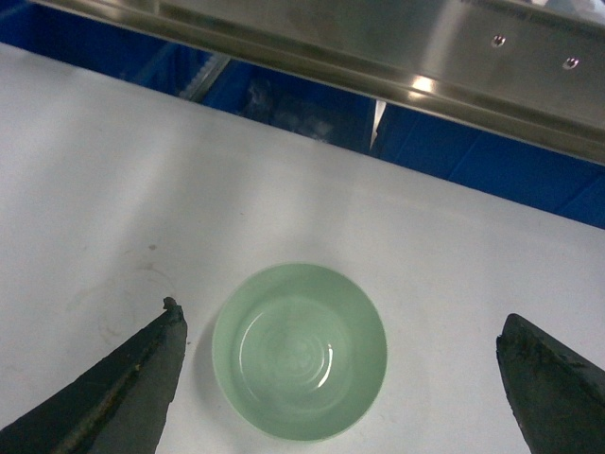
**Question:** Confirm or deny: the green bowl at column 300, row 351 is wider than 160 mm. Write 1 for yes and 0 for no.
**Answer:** 0

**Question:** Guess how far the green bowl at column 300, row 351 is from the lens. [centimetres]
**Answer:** about 29.4 cm

